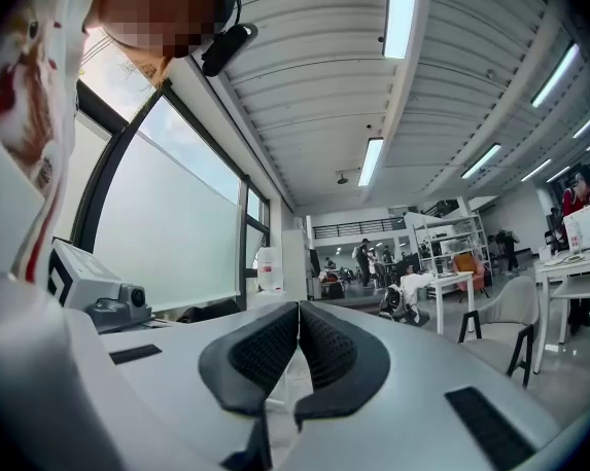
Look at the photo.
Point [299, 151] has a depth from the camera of 2.31 m.
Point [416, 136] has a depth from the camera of 1.82 m.
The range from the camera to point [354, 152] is 2.31 m.
